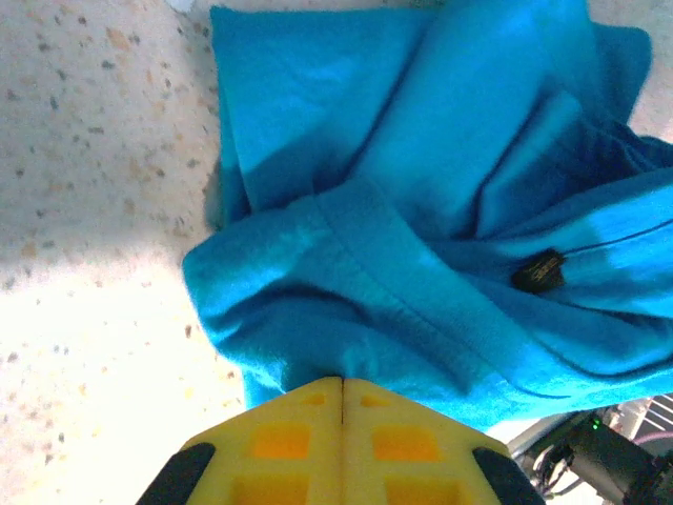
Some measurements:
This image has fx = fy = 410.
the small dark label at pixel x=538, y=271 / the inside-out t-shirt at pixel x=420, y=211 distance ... 47 mm
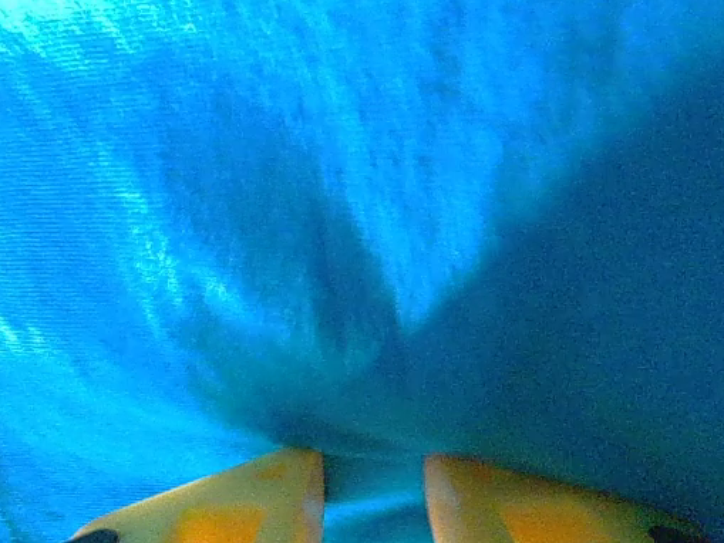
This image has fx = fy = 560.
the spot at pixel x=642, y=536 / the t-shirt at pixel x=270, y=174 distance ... 59 mm
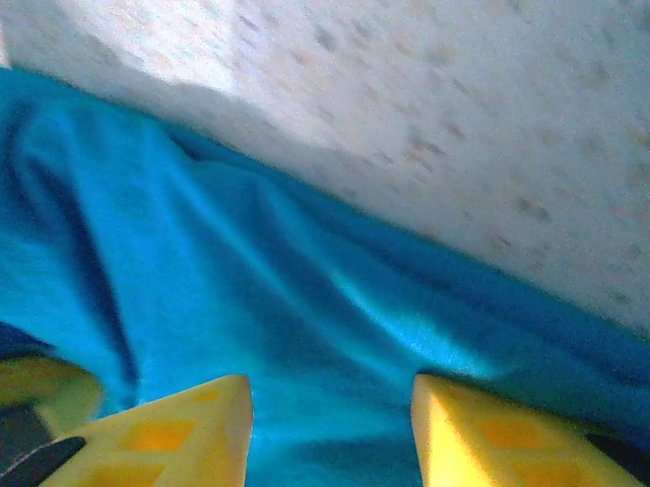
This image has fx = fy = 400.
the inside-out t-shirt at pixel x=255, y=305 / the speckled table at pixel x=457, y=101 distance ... 71 mm
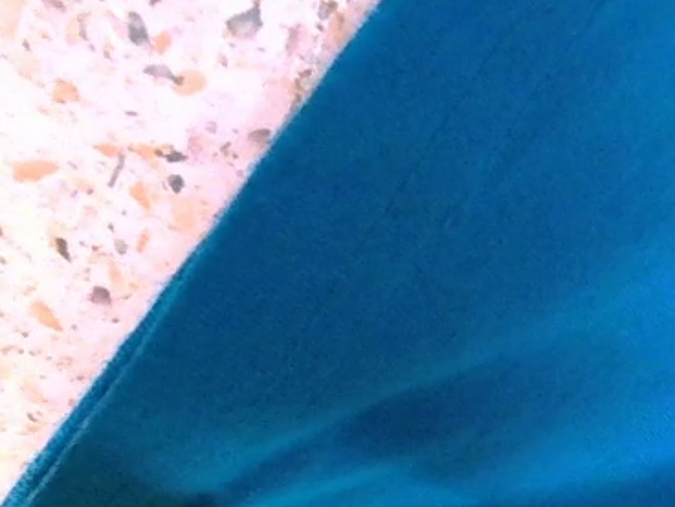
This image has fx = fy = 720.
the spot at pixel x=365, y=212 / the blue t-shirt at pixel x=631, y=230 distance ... 33 mm
